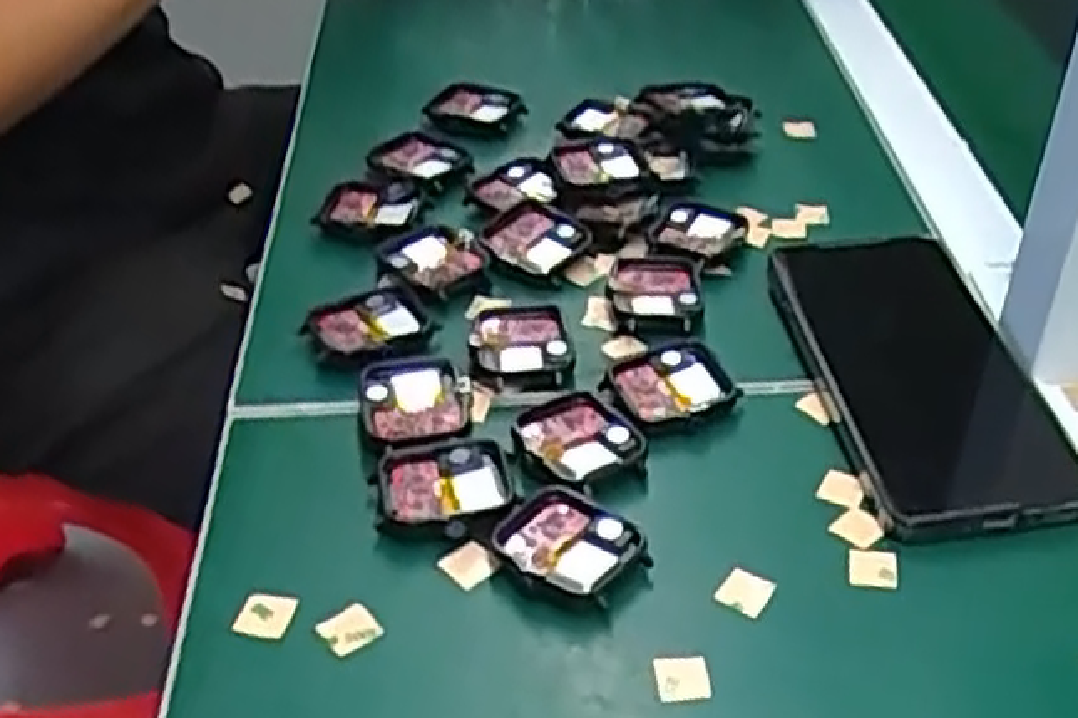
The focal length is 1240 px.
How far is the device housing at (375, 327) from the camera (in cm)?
48.8
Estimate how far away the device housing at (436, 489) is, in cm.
42.0
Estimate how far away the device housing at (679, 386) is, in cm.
46.4
